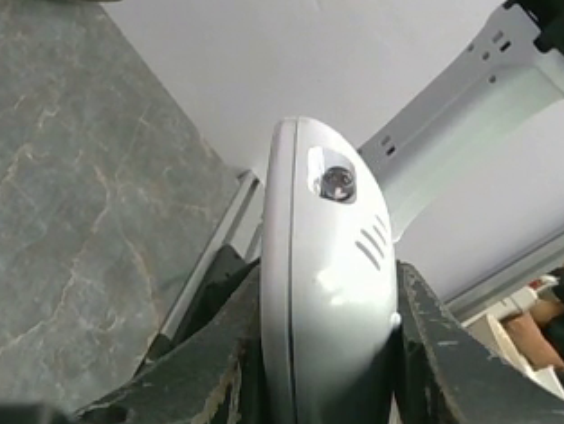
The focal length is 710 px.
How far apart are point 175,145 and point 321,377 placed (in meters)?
0.653

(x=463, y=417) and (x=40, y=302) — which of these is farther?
(x=40, y=302)

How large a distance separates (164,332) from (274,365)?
443 mm

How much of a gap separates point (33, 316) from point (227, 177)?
1.312 ft

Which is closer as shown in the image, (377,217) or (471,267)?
(377,217)

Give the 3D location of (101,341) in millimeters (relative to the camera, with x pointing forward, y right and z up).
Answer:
(461, -113, -82)

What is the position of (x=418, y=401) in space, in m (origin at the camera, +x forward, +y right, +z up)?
(0.095, 0.019, -0.026)

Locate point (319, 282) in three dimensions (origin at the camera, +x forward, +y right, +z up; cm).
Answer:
(9.1, 0.5, -0.9)

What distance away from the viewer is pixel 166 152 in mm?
702

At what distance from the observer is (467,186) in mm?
835

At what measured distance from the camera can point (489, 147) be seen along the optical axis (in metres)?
0.470

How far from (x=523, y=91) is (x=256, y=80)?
42.7 centimetres

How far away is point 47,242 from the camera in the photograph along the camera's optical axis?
1.546 ft

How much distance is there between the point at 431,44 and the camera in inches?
30.71

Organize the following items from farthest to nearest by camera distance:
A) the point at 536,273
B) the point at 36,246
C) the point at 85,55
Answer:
the point at 536,273
the point at 85,55
the point at 36,246

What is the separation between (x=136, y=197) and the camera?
1.970 feet

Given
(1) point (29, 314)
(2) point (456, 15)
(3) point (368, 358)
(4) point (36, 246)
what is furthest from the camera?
(2) point (456, 15)

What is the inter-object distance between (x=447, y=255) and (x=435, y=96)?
0.435 m

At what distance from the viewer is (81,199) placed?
0.531 m

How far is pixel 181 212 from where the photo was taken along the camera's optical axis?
0.657m

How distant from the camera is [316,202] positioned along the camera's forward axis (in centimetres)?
9.7

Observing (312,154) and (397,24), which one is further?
(397,24)

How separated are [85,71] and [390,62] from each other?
0.334 metres
